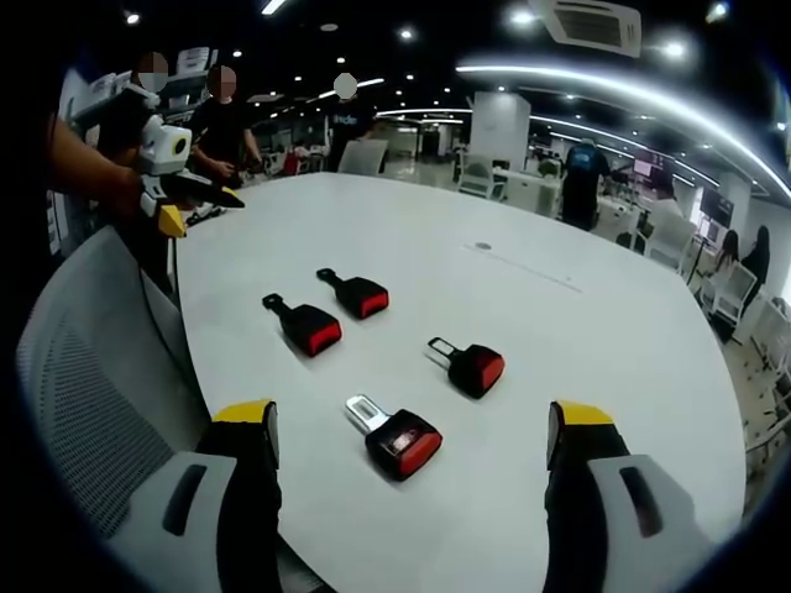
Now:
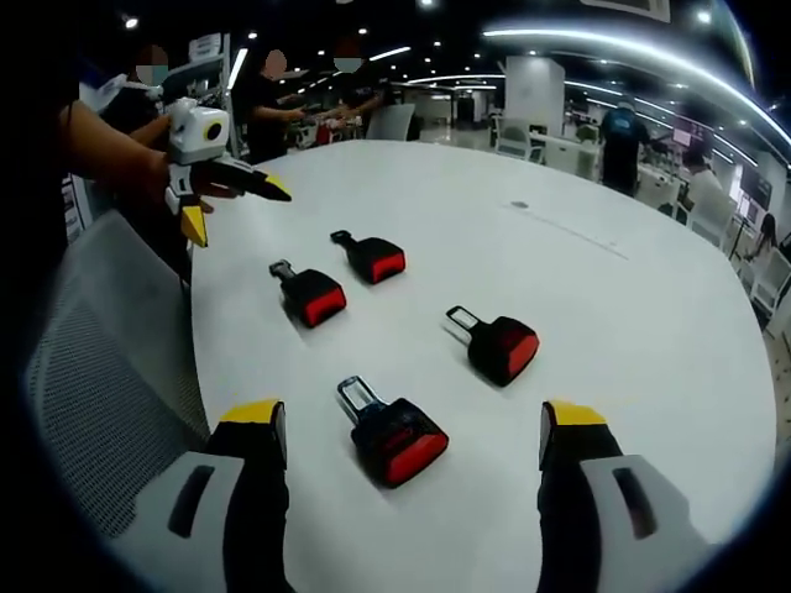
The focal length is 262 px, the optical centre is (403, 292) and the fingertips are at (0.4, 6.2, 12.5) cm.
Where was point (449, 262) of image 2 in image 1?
[425, 300]
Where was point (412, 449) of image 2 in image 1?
[416, 446]
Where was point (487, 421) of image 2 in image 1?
[469, 425]
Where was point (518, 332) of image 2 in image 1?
[487, 356]
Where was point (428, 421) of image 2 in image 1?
[426, 425]
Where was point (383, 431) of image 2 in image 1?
[391, 435]
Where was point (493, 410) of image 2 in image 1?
[472, 417]
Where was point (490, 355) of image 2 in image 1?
[466, 375]
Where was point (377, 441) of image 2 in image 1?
[387, 443]
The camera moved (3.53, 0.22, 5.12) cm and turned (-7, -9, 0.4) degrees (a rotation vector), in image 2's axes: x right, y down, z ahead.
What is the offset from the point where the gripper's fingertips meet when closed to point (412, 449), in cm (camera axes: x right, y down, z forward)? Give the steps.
Match in image 1: (416, 446)
Lens distortion: large, but it has little effect on this depth
With the camera's turn undone = (416, 446) rotated by (7, 9, -0.4) degrees = (457, 408)
Disparity in x = 457 - 412 = 45 px
Pixels from centre = 457 - 403 = 54 px
Depth = (focal length * move right - pixels from centre * move ahead) / disparity = (262 * 3.53 - 54 * 5.12) / 45 = (924.86 - 276.48) / 45 = 648.38 / 45 = 14.4 cm
Right of the camera: about 0.5 cm
Down from the camera: about 9.9 cm
From the fingertips = (right, down, depth) - fingertips = (0.5, 9.9, 14.4) - (0.4, 6.2, 12.5) = (0.1, 3.7, 1.9) cm
Would the fingertips close on that exact spot? no
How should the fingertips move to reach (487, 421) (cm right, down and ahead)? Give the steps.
Match in image 1: (469, 425)
Lens distortion: too large to triangulate
Depth by eye: about 17.3 cm
Right of the camera: about 6.3 cm
Down from the camera: about 9.8 cm
From the fingertips = (right, down, depth) - fingertips = (6.3, 9.8, 17.3) - (0.4, 6.2, 12.5) = (5.9, 3.6, 4.8) cm
Would the fingertips close on that exact spot? no
